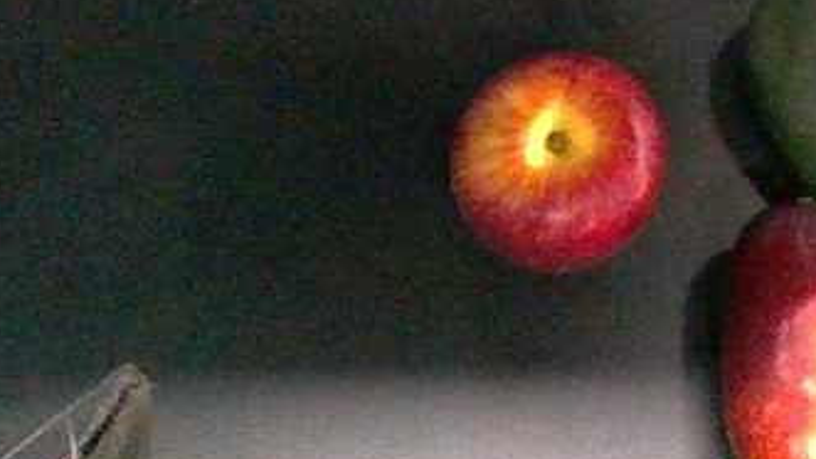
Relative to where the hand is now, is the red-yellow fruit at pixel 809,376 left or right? right
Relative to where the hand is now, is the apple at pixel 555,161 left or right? right
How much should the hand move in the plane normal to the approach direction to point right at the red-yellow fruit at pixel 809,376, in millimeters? 107 millimeters right / 154 millimeters down
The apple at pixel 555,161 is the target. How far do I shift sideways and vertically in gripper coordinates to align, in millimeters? 21 millimeters right / 97 millimeters down
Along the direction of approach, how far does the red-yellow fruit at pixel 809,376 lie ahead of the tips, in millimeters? approx. 184 millimeters
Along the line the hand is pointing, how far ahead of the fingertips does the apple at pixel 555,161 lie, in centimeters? approx. 23.2 centimeters
